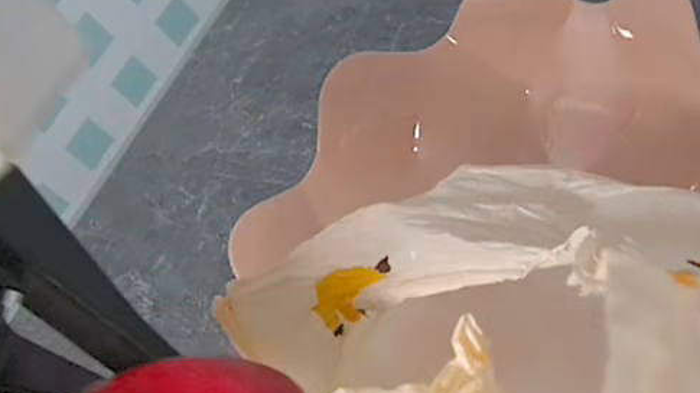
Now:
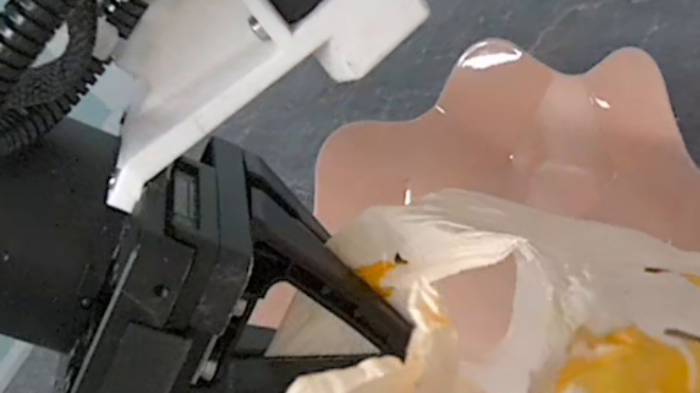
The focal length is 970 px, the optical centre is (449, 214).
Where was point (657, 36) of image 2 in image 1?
out of view
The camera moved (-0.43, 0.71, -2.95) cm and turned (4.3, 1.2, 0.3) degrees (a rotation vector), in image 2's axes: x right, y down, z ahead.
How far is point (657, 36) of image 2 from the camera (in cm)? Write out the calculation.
In image 1: out of view, so can't triangulate
Estimated depth ~ 54.7 cm
